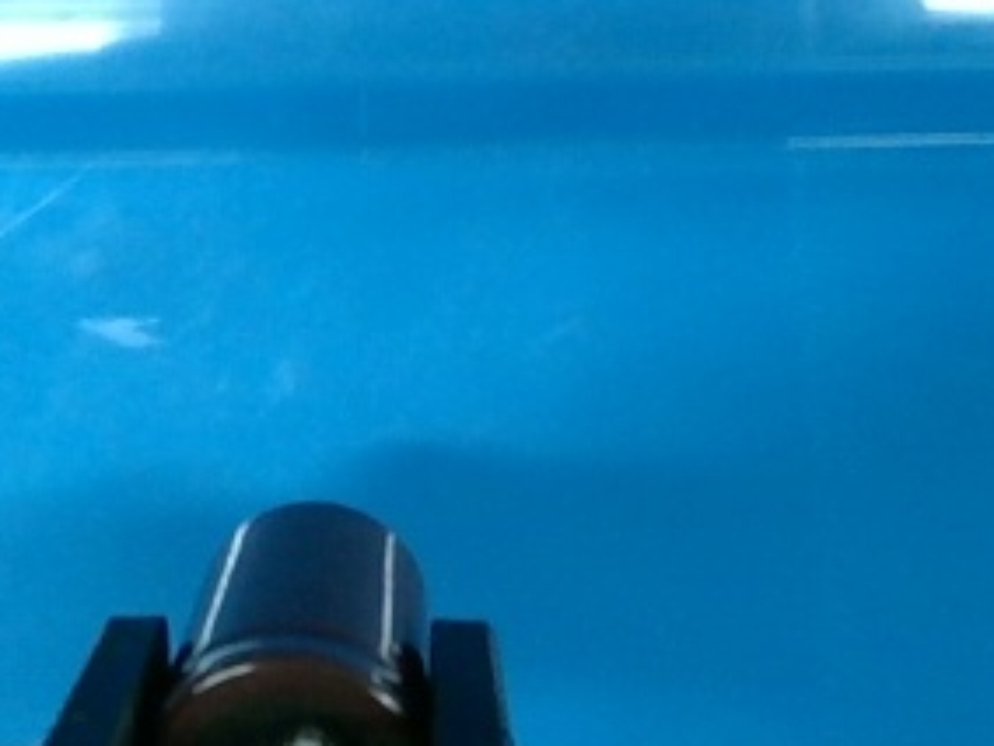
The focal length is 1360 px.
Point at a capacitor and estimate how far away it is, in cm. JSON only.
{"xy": [292, 730], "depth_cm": 13.3}
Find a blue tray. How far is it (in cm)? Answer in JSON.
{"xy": [915, 387], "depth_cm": 21.2}
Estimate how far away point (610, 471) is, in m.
0.21
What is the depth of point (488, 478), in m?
0.21
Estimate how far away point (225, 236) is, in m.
0.21
